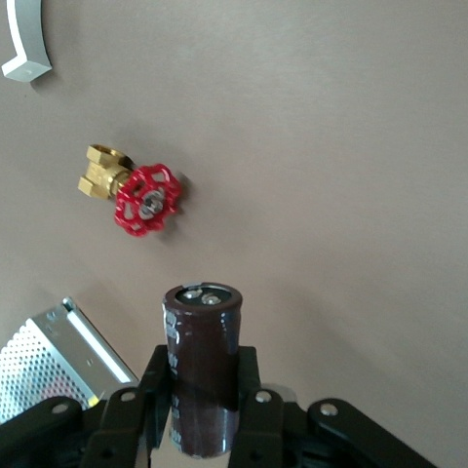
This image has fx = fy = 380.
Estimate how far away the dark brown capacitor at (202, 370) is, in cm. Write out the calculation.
True span ≈ 2.5 cm
Edge pixels: (170, 370), (238, 370)
Apparent span = 238 - 170 = 68 px
Distance from the camera = focal length · true span / apparent span = 380 · 2.5 / 68 = 14.0 cm
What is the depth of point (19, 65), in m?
0.27
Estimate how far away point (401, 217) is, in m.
0.23
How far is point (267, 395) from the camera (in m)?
0.12
